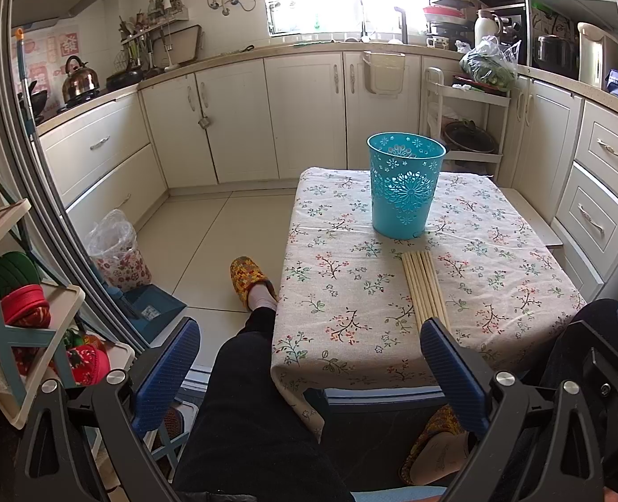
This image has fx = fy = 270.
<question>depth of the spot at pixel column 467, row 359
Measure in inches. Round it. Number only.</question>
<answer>3</answer>
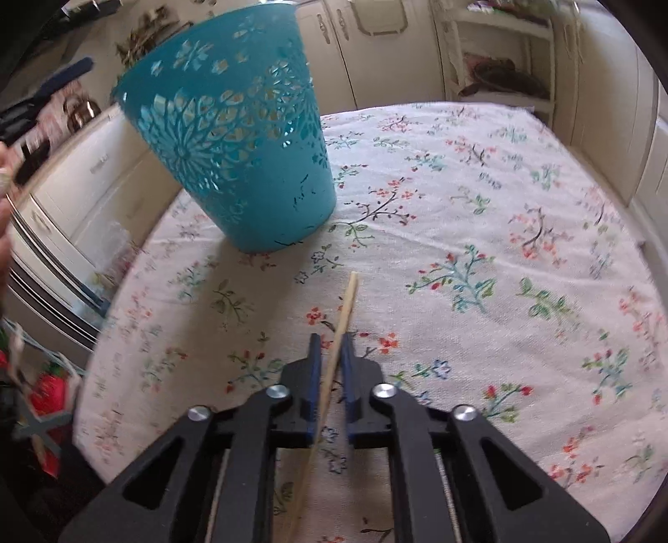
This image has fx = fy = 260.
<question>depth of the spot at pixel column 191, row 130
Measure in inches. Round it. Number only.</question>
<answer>4</answer>
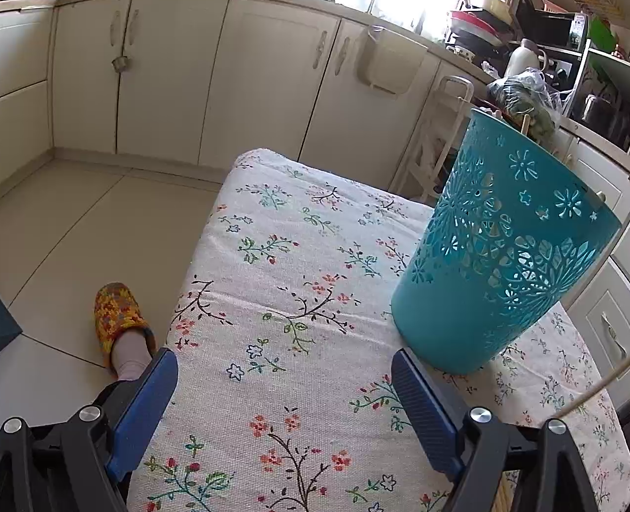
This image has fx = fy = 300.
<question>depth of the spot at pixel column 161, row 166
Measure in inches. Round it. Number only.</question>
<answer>42</answer>
